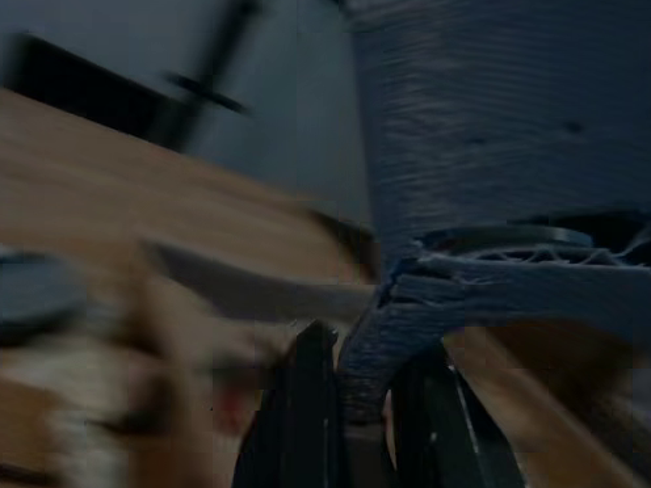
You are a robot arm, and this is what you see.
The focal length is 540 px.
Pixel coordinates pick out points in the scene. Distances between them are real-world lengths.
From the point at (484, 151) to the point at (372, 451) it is 5.1 cm.
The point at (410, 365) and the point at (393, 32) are 5.4 cm apart.
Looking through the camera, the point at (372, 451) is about 8.7 cm away.
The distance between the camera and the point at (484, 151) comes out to 8.4 cm.
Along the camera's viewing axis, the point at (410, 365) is 8.3 cm out.
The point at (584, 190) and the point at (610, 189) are 0.3 cm apart.
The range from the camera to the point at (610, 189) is 7.9 cm.
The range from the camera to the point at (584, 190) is 8.0 cm.
